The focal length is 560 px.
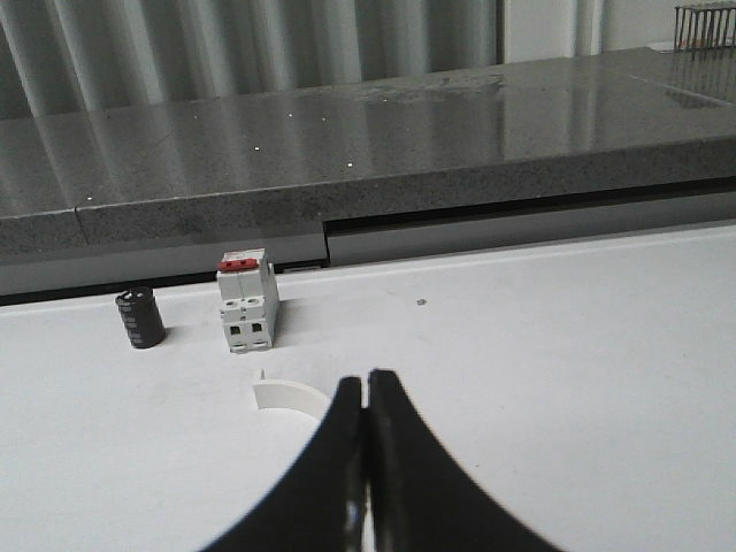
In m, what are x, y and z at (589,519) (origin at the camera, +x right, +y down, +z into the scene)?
(0.117, 0.133, 0.296)

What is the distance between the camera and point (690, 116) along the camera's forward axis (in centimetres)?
61.5

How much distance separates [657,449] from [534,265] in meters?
0.24

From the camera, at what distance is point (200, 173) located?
2.011 ft

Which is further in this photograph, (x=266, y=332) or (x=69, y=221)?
(x=69, y=221)

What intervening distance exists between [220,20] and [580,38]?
0.67 meters

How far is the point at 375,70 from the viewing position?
1.04 metres

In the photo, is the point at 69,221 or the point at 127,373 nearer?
the point at 127,373

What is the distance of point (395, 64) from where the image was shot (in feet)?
3.42

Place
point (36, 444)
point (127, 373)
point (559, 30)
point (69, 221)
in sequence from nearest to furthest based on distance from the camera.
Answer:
point (36, 444) → point (127, 373) → point (69, 221) → point (559, 30)

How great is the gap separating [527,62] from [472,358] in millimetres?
810

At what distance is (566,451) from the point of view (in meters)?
0.34

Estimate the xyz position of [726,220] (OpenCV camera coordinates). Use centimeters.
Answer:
(37.3, -4.4, 58.9)

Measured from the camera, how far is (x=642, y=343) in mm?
425

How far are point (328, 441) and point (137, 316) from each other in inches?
17.09

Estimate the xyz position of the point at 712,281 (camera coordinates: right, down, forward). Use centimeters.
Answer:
(29.9, 1.6, 49.2)

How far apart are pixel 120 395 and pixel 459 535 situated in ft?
1.41

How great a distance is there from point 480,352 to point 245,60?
81.3 cm

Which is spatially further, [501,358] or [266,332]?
[266,332]

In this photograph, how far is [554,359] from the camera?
417 mm

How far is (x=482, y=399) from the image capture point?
0.39m

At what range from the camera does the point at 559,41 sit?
109.4cm

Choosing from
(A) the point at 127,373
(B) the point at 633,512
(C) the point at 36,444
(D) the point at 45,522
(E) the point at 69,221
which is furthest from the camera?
(E) the point at 69,221
